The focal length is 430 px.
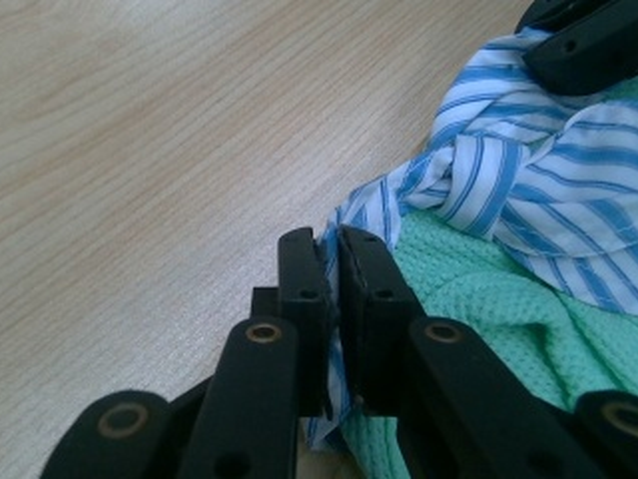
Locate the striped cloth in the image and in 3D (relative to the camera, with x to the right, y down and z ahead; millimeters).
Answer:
(547, 188), at (52, -12, 104)

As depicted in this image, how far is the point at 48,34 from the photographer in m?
0.133

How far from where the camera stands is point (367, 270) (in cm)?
8.1

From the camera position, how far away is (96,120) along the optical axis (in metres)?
0.126

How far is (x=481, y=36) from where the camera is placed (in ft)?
0.524

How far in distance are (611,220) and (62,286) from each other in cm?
14.3

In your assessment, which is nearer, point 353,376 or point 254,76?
point 353,376

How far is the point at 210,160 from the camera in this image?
0.128 metres

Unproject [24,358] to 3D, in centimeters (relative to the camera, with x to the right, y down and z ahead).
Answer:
(-7.4, 3.0, 10.2)

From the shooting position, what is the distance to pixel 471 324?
0.326ft

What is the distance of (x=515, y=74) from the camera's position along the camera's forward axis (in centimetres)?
11.0

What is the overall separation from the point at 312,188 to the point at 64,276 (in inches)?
2.87

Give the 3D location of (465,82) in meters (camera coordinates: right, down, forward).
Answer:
(0.036, -0.038, 0.109)

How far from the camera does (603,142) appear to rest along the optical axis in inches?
3.98

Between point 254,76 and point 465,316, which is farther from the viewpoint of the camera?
point 254,76

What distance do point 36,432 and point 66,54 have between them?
0.112 meters

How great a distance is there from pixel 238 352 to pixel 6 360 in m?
0.076

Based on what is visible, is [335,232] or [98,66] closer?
[335,232]
